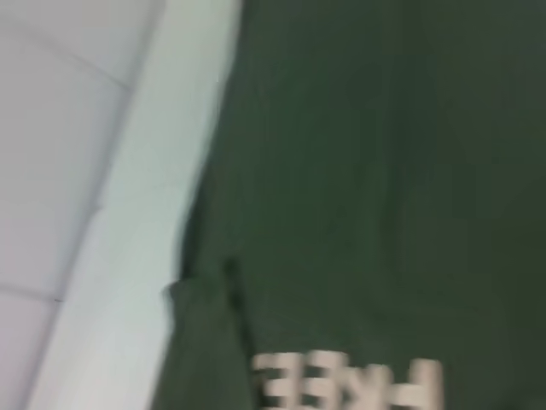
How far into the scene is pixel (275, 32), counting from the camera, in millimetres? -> About 631 mm
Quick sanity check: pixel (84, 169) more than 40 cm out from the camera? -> Yes
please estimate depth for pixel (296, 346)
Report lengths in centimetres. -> About 41.2 cm
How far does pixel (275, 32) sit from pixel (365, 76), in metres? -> About 0.203 m
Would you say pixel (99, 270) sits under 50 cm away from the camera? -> No
